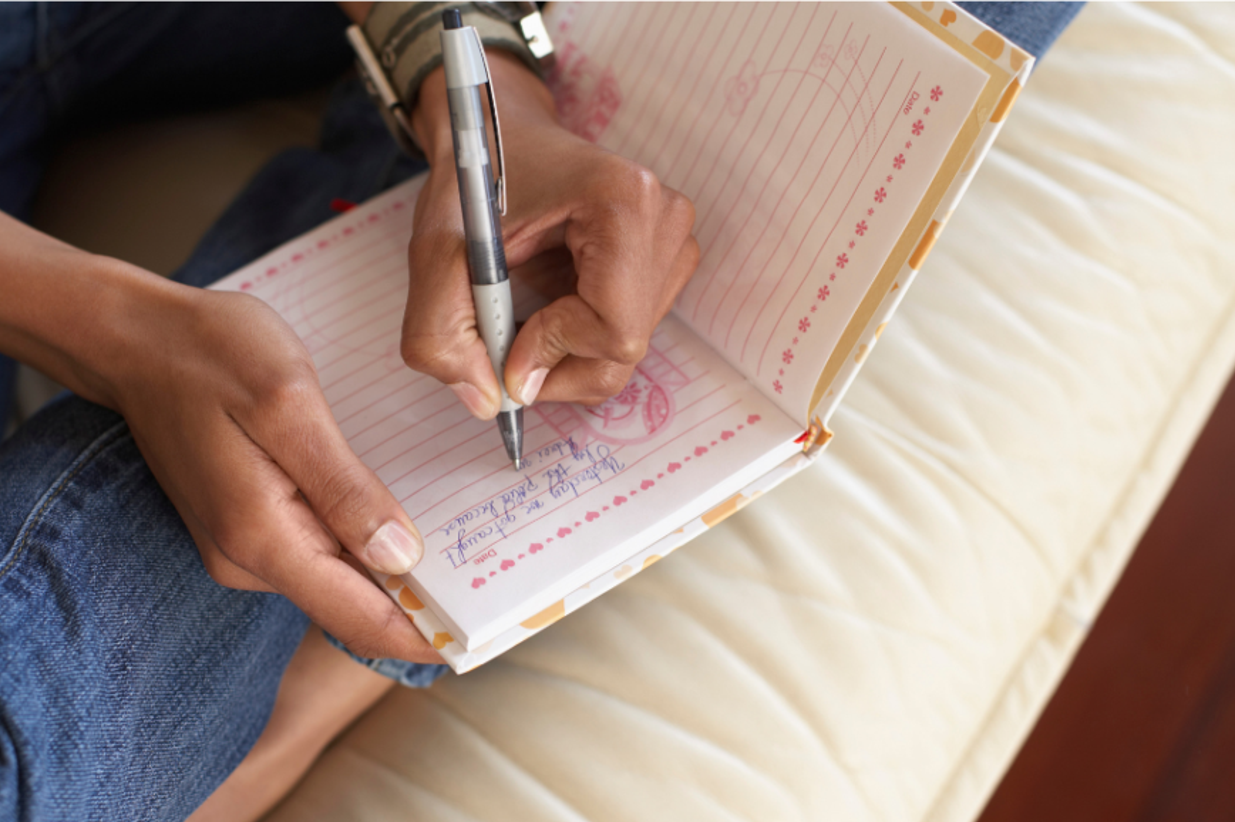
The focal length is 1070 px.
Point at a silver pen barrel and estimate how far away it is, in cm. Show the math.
Pixel: (483, 211)
Edge pixels: (457, 10), (518, 465)
Apparent size = √((518 − 457)² + (465 − 10)²) = 459 px
True size ≈ 12.2 cm
Depth = focal length × true size ÷ apparent size = 1070 × 12.2 ÷ 459 = 28.4 cm
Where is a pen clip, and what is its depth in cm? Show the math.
Pixel: (495, 124)
Edge pixels: (477, 29), (504, 214)
Apparent size = √((504 − 477)² + (214 − 29)²) = 187 px
True size ≈ 5.0 cm
Depth = focal length × true size ÷ apparent size = 1070 × 5.0 ÷ 187 = 28.6 cm
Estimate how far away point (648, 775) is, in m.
0.35
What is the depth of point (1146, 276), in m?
0.41
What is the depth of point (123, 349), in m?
0.32
